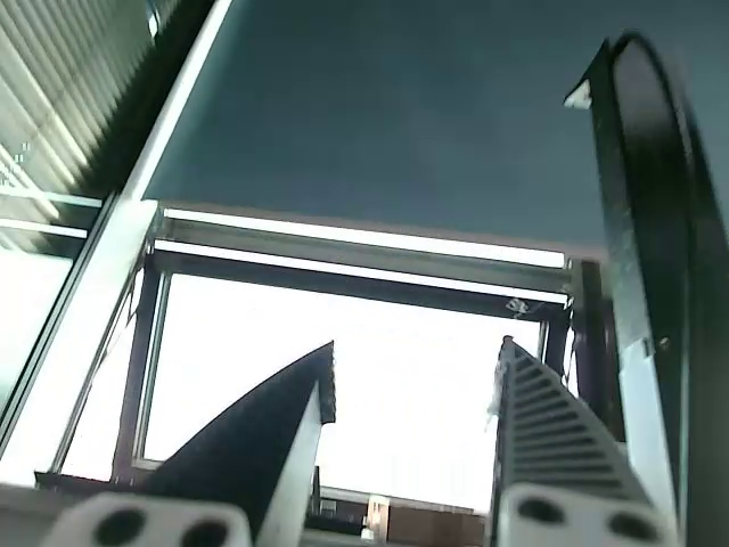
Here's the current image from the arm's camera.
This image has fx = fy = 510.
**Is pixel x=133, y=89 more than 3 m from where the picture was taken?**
No

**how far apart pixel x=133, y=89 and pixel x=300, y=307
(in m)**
0.80 m

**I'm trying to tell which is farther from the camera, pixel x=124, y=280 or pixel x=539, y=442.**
Pixel x=124, y=280

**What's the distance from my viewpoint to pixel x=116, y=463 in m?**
1.29 m

